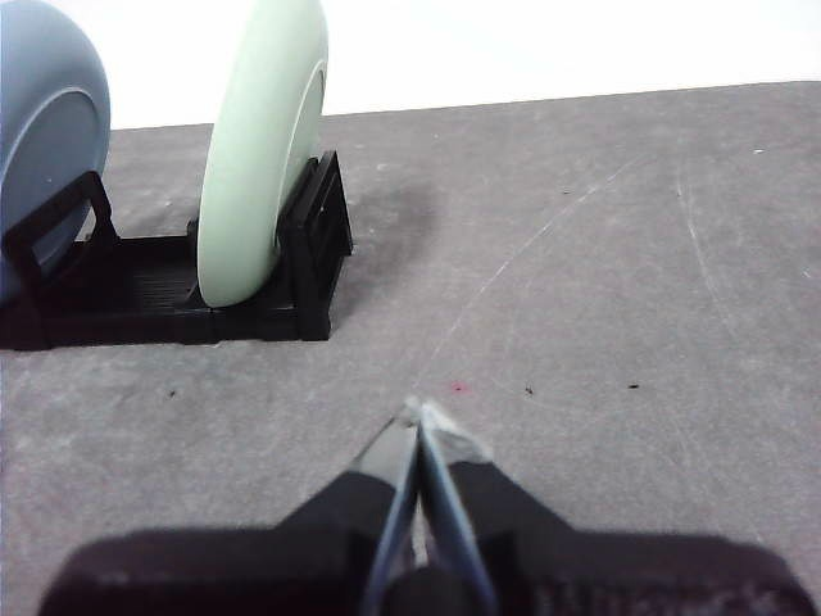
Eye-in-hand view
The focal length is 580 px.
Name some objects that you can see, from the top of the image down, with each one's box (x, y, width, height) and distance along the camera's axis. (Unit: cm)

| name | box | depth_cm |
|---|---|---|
| light green plate | [198, 0, 130, 308] | 26.7 |
| blue plate | [0, 0, 110, 304] | 33.2 |
| black plastic dish rack | [0, 151, 353, 199] | 41.6 |

